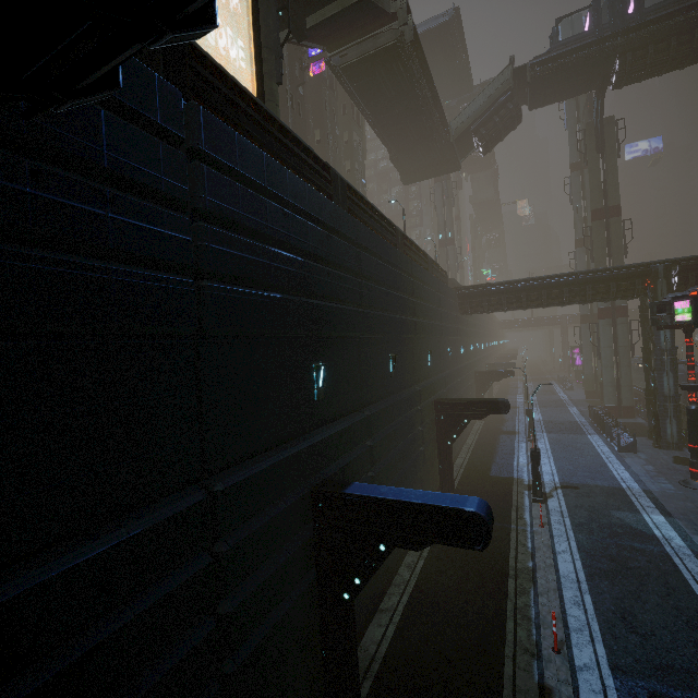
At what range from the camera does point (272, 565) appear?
6.42 meters

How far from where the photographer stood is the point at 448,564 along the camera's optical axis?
40.9 ft

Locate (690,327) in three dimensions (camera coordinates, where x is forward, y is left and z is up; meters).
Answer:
(17.17, -16.82, 1.05)

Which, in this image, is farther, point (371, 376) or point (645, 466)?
point (645, 466)

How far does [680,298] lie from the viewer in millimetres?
15211

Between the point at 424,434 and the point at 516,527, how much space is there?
17.0 feet

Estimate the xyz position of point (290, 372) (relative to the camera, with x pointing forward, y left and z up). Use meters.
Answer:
(7.55, 1.26, -0.51)

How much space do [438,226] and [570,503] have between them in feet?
132

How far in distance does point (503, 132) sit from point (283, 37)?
2327 centimetres

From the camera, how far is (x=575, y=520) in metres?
14.8

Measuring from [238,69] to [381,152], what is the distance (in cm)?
6790

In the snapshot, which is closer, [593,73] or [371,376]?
[371,376]

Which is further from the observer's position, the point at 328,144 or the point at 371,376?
the point at 328,144

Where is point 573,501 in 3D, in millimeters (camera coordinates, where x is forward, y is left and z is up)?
(16578, -10646, -7227)

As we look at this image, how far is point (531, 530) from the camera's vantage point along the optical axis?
564 inches

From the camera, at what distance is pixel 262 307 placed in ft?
21.4

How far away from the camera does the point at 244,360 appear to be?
20.8ft

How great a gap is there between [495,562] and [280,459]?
10.2 metres

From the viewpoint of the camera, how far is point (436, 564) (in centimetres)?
1250

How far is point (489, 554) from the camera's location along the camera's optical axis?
12875 millimetres

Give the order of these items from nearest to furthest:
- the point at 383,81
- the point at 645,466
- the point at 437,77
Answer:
the point at 645,466
the point at 383,81
the point at 437,77

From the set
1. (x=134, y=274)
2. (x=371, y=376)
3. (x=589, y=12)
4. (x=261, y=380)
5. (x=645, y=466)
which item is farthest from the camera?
(x=589, y=12)

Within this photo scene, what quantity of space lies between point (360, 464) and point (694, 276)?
25.0 metres
